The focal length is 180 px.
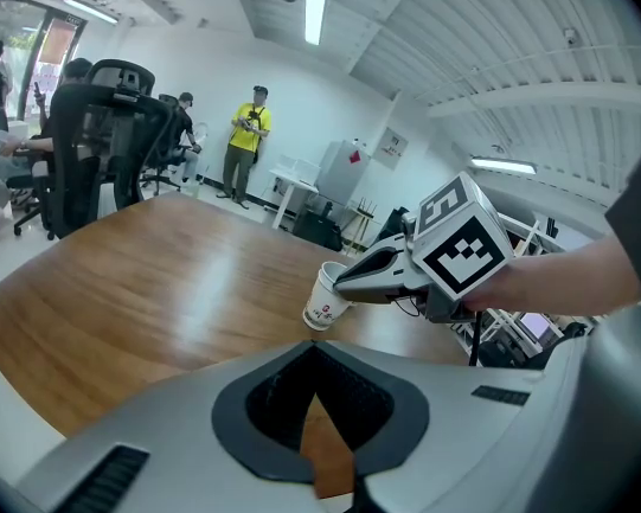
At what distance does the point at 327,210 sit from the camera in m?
2.33

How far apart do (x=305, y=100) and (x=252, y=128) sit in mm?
1037

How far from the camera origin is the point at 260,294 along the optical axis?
309mm

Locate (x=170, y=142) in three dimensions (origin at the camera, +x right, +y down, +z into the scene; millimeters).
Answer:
(-1690, -1266, 1414)

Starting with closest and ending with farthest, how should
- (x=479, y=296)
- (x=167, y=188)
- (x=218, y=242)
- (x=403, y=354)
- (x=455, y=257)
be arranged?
(x=455, y=257), (x=479, y=296), (x=403, y=354), (x=218, y=242), (x=167, y=188)

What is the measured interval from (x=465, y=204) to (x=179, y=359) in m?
0.31

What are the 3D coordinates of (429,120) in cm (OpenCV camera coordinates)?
(204.3, -249.4, 250.9)

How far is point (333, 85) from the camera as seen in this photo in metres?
2.20

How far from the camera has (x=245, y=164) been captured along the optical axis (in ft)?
7.54

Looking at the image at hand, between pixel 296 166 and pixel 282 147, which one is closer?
pixel 296 166

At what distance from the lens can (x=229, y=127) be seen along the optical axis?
228.2cm

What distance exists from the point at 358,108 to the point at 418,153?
1362 millimetres

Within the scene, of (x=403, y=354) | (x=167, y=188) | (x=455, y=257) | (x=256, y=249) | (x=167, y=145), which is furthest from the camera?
(x=167, y=188)

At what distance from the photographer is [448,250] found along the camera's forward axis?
12.6 centimetres

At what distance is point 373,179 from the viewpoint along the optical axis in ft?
9.50

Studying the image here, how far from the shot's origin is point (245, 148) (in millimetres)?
2186

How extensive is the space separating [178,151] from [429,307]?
273.5 centimetres

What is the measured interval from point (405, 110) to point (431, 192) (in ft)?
5.51

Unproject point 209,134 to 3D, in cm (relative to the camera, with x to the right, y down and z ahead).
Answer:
(-181.8, -198.8, 226.4)

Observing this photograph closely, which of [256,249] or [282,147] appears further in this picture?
[282,147]

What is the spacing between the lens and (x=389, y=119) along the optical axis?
8.025 feet

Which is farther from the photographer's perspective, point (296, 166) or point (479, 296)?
point (296, 166)

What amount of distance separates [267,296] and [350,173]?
254.8 cm
